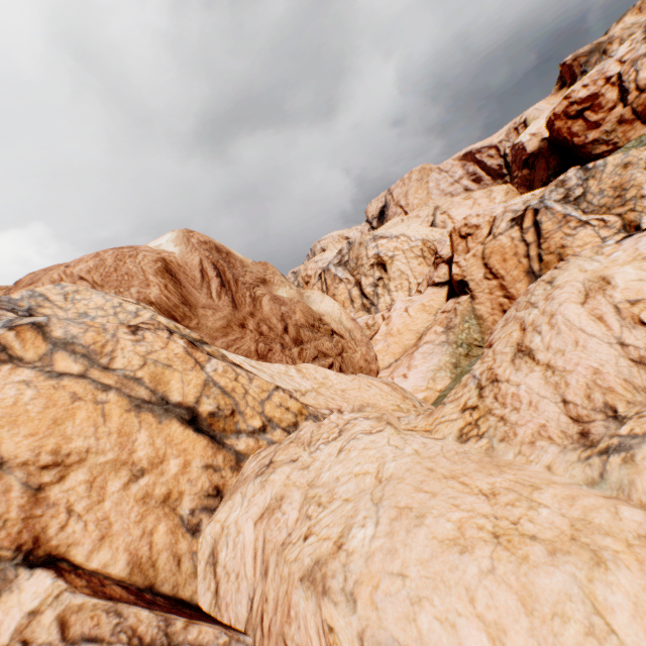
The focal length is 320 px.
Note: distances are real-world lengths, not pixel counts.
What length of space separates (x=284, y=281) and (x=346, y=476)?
15337 mm

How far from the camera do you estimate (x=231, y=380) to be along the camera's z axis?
840 cm

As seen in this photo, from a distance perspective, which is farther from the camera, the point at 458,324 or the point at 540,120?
the point at 540,120

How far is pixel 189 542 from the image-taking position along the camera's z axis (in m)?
5.39

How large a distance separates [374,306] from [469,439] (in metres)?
34.2

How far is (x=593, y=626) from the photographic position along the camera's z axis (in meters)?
2.10

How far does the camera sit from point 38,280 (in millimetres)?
11367

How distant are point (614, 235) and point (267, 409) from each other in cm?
1826

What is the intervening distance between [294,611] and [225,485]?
3680 mm

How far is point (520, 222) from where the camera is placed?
19.4 metres

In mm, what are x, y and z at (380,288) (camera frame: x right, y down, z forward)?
(6787, -4144, 38438)

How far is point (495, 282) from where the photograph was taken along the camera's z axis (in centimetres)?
2038

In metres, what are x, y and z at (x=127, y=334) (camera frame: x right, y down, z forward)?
(-4.49, 0.27, 7.42)

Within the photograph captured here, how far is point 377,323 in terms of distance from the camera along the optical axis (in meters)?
27.7

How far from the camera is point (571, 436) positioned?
12.4ft

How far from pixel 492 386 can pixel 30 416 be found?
7324mm

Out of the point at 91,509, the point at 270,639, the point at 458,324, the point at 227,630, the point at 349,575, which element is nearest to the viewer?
the point at 349,575

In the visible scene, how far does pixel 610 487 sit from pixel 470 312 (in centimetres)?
1949

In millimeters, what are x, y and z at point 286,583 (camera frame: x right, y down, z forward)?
(-404, 2860, 3541)

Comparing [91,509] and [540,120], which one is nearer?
[91,509]

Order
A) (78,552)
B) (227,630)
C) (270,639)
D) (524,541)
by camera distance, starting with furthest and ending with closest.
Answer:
(78,552) → (227,630) → (270,639) → (524,541)

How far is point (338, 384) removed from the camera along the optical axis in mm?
14367

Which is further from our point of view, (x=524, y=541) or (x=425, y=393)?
(x=425, y=393)
